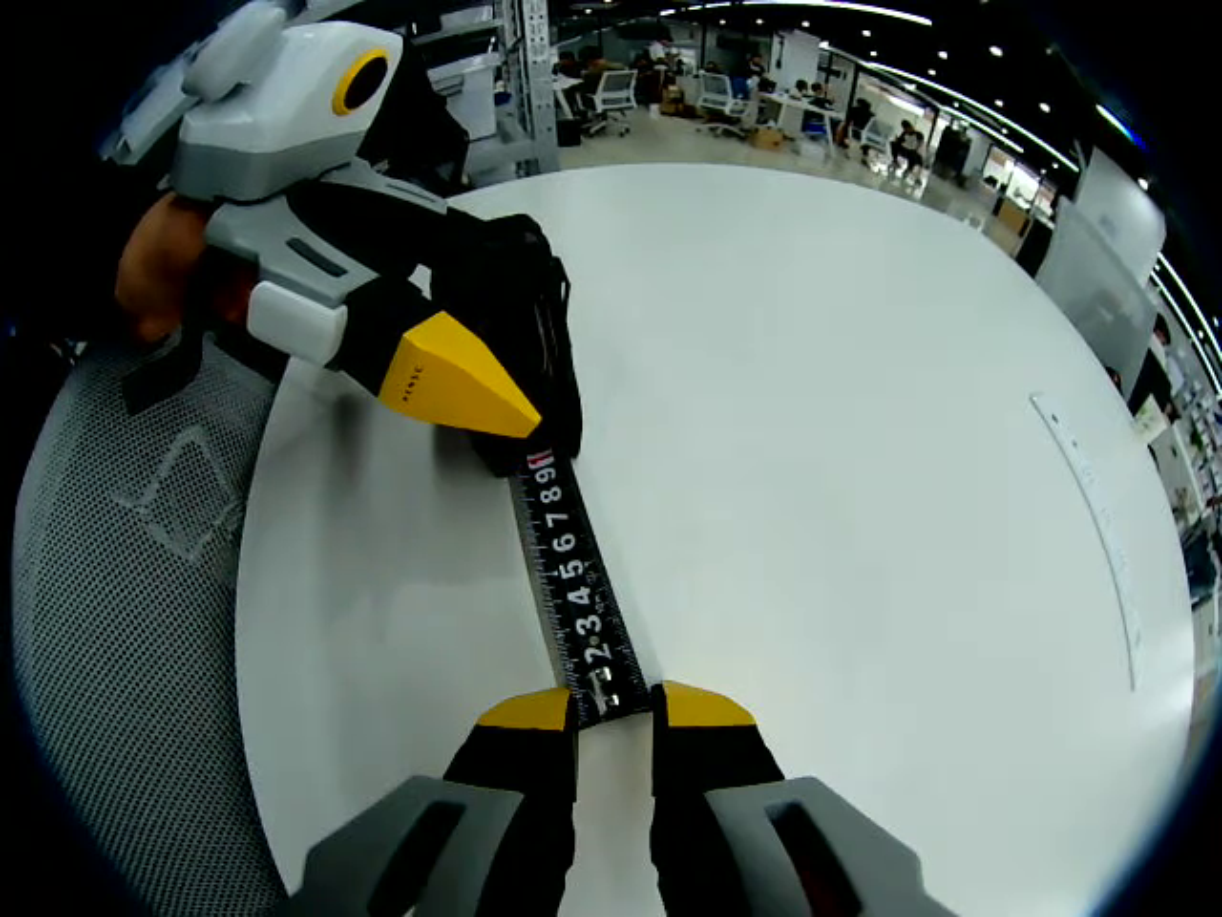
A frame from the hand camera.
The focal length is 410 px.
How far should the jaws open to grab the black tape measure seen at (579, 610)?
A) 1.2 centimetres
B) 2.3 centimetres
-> B
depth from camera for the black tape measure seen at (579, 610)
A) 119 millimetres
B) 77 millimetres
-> A
